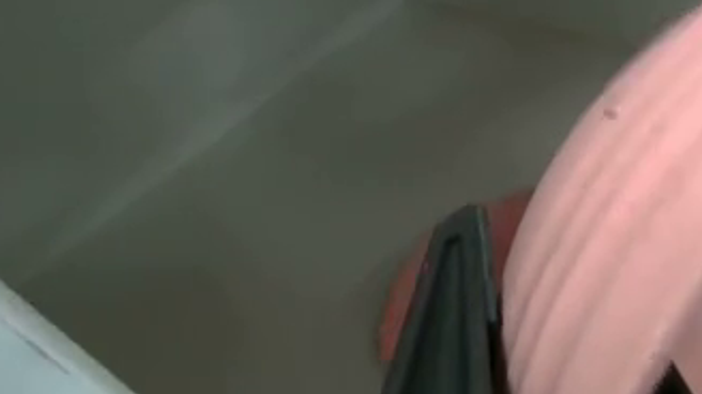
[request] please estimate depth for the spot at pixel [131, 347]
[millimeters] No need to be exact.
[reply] 475 millimetres.
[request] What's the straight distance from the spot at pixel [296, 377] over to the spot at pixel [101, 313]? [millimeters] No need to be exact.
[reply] 152 millimetres.
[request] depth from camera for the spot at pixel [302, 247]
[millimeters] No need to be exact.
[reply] 461 millimetres.
